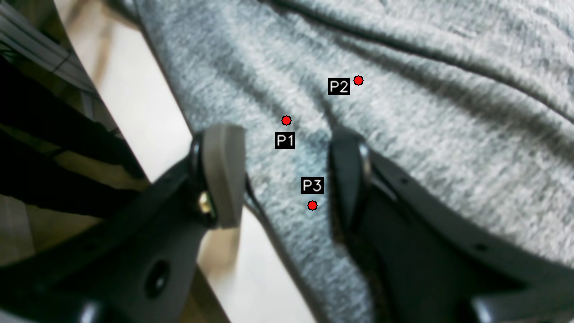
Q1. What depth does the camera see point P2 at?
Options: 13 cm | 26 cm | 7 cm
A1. 13 cm

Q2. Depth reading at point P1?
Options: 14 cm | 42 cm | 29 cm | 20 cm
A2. 14 cm

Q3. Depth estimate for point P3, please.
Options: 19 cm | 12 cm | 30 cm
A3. 12 cm

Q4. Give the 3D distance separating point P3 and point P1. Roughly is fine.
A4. 5 cm

